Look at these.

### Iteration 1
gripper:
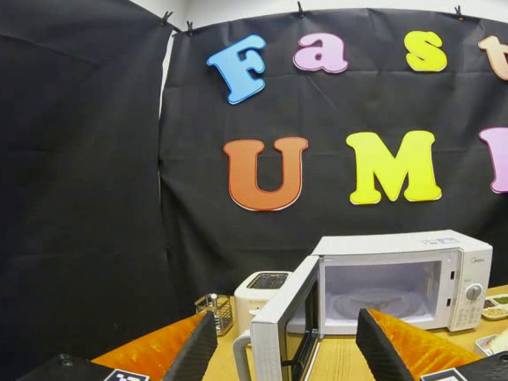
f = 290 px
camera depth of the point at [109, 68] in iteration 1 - 842 mm

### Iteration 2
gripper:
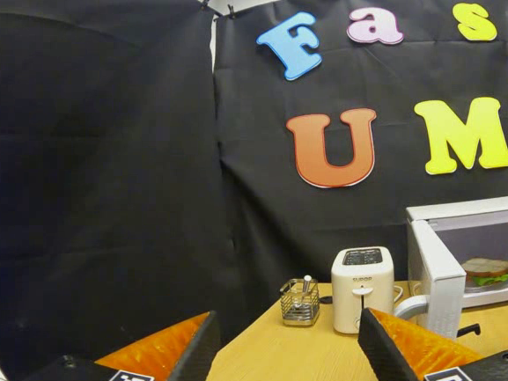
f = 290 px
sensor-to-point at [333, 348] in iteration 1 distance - 486 mm
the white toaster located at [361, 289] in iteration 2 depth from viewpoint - 441 mm
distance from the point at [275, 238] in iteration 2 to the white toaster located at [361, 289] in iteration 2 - 548 mm
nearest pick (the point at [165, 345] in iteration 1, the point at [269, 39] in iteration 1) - the point at [165, 345] in iteration 1
